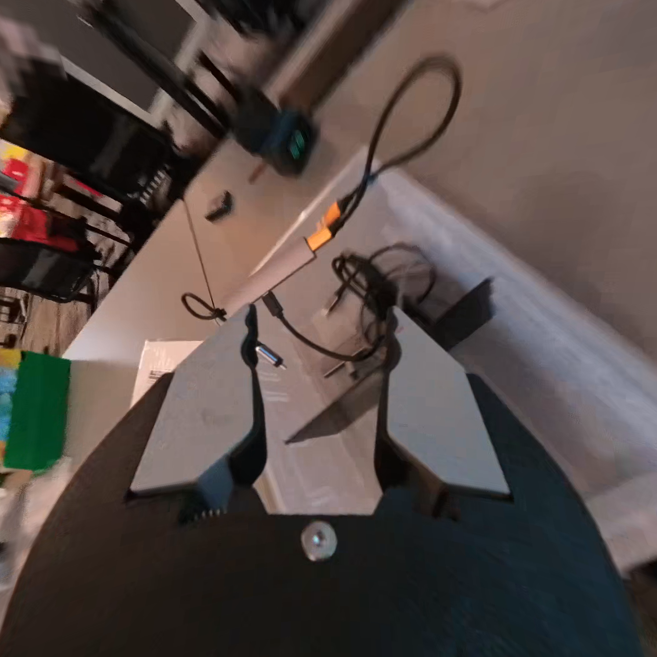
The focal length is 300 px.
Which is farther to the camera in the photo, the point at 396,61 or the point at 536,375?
the point at 396,61

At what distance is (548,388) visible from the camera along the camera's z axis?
22.1 cm

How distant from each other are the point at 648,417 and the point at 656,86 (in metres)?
0.246

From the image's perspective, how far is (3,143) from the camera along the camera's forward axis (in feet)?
11.528

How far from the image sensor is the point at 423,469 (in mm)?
64

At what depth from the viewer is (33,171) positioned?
6.814ft

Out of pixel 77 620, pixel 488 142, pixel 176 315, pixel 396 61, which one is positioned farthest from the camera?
pixel 176 315

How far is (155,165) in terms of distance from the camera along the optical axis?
6.011 ft

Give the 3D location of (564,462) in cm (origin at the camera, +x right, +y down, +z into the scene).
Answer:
(16.3, 9.3, 20.6)

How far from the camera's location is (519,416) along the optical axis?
22.6cm

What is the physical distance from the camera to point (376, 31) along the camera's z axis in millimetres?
426

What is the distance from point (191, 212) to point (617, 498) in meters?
0.707

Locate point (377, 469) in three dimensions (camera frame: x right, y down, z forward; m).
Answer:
(0.013, 0.037, 0.078)

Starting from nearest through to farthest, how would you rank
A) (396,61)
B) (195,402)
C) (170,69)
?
(195,402) < (396,61) < (170,69)

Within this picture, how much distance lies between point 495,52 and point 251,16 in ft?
5.274

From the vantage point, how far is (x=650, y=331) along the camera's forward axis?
7.86 inches

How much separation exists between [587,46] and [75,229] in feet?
8.670

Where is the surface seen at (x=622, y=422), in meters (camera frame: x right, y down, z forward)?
(0.191, 0.062, 0.196)

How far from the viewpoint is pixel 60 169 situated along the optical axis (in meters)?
1.832

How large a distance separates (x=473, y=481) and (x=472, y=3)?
0.507m

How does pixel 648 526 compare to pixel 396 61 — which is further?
pixel 396 61

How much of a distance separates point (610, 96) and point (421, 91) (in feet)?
0.604

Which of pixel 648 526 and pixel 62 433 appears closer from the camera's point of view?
pixel 648 526
